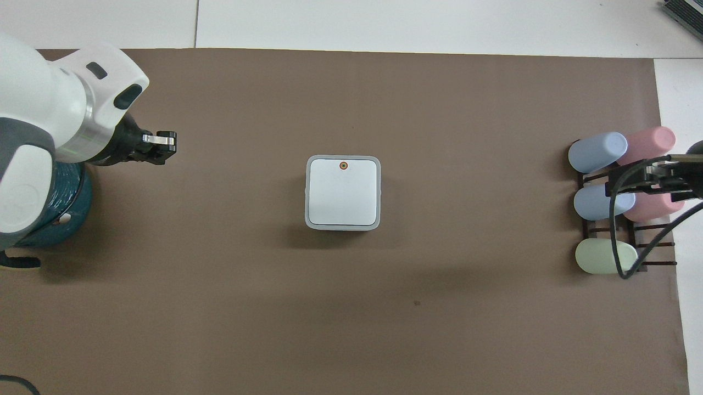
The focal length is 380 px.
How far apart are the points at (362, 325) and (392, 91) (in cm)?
55.9
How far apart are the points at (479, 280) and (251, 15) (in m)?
0.846
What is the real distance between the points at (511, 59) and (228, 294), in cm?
88.3
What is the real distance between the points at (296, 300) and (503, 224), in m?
0.509
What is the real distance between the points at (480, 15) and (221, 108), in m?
0.688
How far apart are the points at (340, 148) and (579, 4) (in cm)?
72.2
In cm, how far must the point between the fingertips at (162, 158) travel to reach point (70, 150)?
22.1
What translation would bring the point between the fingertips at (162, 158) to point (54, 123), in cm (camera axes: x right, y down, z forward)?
3.1, -0.5, -25.2
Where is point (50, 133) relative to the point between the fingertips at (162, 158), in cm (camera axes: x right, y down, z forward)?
2.9, 0.4, -25.3
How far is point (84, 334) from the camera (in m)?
0.822
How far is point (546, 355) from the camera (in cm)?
84.0
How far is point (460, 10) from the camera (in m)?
0.962
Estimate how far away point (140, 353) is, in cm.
81.7
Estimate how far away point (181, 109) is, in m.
0.898
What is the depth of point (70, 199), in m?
0.794
